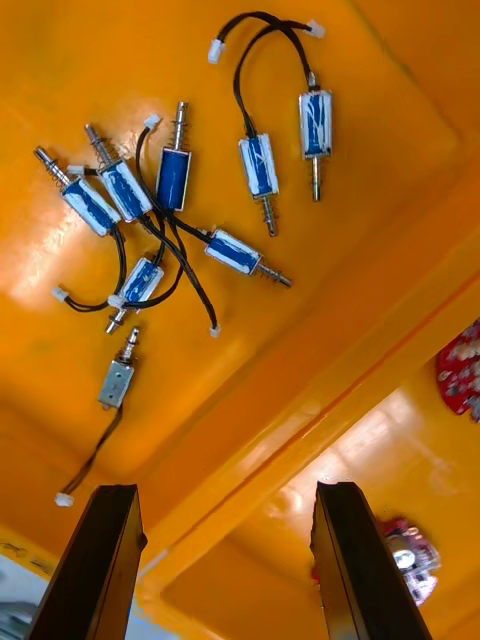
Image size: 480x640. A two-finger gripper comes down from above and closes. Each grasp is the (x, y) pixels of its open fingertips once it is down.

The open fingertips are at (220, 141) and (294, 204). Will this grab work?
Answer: Yes

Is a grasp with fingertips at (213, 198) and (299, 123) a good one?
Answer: No

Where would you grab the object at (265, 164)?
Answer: [[234, 184], [285, 160]]

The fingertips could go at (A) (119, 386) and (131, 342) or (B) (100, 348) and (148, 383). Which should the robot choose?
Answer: B

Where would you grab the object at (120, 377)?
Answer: [[97, 351], [153, 373]]

